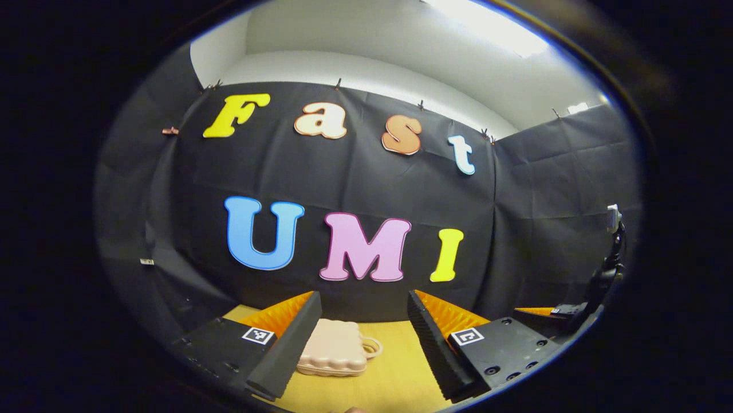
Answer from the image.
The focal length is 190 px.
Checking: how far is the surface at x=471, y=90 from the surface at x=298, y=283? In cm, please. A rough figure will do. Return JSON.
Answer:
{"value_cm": 341}
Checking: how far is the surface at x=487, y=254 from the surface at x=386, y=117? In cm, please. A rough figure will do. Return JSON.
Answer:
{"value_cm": 112}
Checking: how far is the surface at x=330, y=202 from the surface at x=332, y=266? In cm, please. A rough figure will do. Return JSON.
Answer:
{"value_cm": 30}
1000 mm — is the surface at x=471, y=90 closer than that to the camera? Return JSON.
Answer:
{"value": false}
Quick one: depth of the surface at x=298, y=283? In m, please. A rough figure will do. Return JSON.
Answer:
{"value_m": 0.69}
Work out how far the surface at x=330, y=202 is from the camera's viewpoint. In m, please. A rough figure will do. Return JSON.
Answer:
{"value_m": 0.74}
